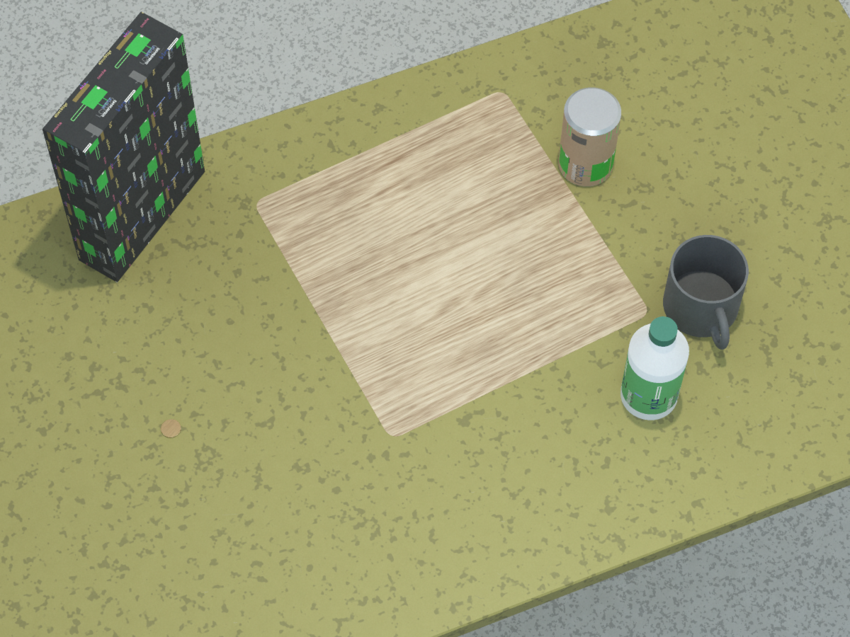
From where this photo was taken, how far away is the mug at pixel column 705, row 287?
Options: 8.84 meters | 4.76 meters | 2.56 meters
2.56 meters
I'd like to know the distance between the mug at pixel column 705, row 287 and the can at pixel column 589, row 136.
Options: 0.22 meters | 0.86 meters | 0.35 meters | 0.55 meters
0.22 meters
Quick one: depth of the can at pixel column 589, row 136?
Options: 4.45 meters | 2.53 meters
2.53 meters
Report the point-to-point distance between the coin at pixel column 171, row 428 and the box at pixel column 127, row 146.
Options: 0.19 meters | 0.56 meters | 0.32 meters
0.32 meters
